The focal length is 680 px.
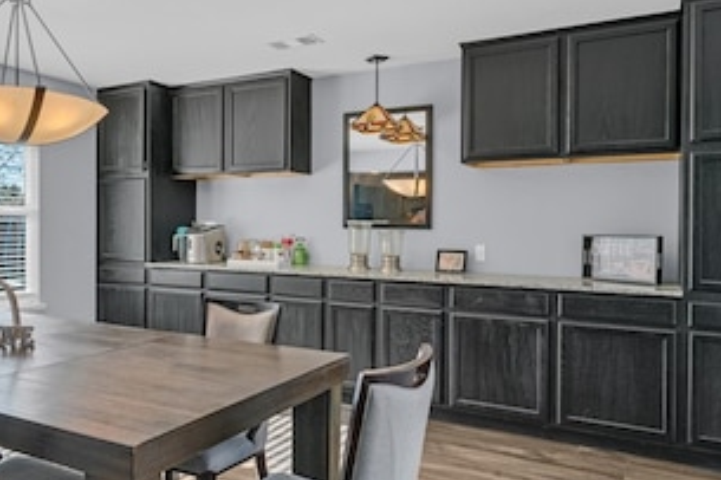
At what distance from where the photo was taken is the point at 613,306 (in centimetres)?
404

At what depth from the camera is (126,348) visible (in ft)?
8.34

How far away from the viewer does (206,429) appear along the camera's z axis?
1.71 metres

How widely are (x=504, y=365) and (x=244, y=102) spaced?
2.77 meters

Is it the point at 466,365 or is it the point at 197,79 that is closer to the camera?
the point at 466,365

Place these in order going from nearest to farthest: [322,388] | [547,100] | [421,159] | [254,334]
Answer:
[322,388] < [254,334] < [547,100] < [421,159]

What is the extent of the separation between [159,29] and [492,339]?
2.81 meters

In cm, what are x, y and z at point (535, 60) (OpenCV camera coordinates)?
(106, -112, 440)

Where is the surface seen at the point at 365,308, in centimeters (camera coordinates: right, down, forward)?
(1, 46, 472)

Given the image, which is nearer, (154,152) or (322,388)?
(322,388)

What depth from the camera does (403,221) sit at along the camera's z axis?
518cm

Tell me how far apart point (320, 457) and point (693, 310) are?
2395 mm

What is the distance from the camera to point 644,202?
4.52 meters

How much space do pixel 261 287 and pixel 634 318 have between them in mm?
2481

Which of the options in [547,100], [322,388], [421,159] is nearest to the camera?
[322,388]

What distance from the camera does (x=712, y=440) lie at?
12.5 ft

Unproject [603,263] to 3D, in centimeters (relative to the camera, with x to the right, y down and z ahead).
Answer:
(150, 14, 454)

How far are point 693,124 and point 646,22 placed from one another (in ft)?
2.27

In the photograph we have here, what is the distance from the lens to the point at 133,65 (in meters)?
4.95

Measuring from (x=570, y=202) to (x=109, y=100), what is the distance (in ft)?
12.4

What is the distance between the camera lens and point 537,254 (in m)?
4.83

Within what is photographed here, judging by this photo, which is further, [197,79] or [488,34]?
[197,79]

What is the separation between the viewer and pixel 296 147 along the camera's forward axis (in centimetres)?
526
